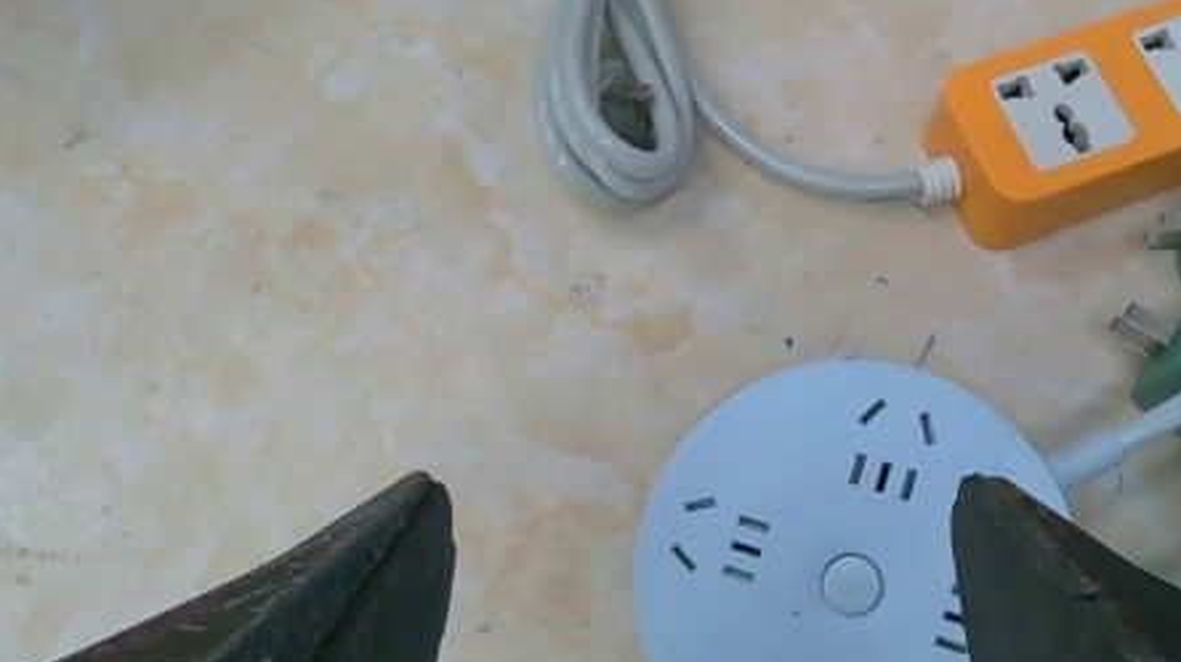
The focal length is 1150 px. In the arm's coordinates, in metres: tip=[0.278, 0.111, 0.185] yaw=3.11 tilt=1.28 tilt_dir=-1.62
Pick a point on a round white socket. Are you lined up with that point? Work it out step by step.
Round white socket: pixel (799, 594)
Spot straight below the gripper: (687, 659)
Gap right in the picture ~ 0.027 m
Gap up in the picture ~ 0.014 m
Picture right, in the arm's axes = (cos(yaw), sin(yaw)) = (cos(3.11), sin(3.11)) = (-1.000, 0.032)
Picture up, in the arm's axes = (-sin(yaw), cos(yaw)) = (-0.032, -1.000)
Move = gap right * picture right + gap up * picture up = 0.027 * (-1.000, 0.032) + 0.014 * (-0.032, -1.000) = (-0.027, -0.013) m
Target = tip + move = (0.278, 0.111) + (-0.027, -0.013) = (0.251, 0.098) m
Length of the move = sqrt((-0.027)**2 + (-0.013)**2) = 0.030 m
Lined up (within 0.02 m)? 0.030 >= 0.02, so no
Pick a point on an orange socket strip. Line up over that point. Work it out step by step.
Orange socket strip: pixel (1110, 110)
Spot straight below the gripper: (687, 659)
Gap right in the picture ~ 0.122 m
Gap up in the picture ~ 0.158 m
Picture right, in the arm's axes = (cos(yaw), sin(yaw)) = (cos(3.11), sin(3.11)) = (-1.000, 0.032)
Picture up, in the arm's axes = (-sin(yaw), cos(yaw)) = (-0.032, -1.000)
Move = gap right * picture right + gap up * picture up = 0.122 * (-1.000, 0.032) + 0.158 * (-0.032, -1.000) = (-0.127, -0.154) m
Target = tip + move = (0.278, 0.111) + (-0.127, -0.154) = (0.151, -0.043) m
Length of the move = sqrt((-0.127)**2 + (-0.154)**2) = 0.200 m
Lined up before the move (within 0.02 m)? 0.200 >= 0.02, so no
